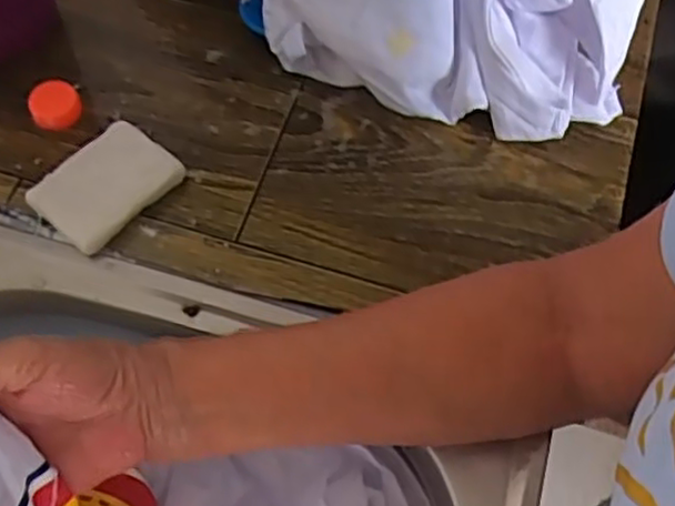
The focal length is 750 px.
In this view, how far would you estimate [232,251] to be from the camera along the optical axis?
446 millimetres

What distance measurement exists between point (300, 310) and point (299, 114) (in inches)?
5.57

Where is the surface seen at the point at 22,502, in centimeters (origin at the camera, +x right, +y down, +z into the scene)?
(-13.3, 10.5, 31.4)

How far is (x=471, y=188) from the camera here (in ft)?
1.558

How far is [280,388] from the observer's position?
0.356 meters

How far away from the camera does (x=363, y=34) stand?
454 mm

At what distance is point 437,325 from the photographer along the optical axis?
0.358 metres

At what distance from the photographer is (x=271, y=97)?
500mm

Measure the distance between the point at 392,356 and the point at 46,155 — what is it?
261mm

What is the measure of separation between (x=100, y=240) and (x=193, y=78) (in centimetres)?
13.4

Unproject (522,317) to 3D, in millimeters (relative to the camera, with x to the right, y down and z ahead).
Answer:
(87, 31, 351)

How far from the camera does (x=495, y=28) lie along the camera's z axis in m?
0.460

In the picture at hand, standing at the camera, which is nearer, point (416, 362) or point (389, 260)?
point (416, 362)

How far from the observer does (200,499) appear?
39.9 centimetres

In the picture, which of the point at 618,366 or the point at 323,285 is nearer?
the point at 618,366

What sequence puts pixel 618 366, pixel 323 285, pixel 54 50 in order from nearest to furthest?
pixel 618 366, pixel 323 285, pixel 54 50

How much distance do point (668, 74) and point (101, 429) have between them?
0.996 metres

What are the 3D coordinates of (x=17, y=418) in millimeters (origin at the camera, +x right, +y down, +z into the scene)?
(-143, 74, 333)

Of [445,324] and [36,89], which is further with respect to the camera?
[36,89]

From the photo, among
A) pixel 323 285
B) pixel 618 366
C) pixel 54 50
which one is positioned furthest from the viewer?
pixel 54 50

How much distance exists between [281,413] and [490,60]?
25.6 cm

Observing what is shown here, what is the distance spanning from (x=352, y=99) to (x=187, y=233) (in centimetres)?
14.6

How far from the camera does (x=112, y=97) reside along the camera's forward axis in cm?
49.6
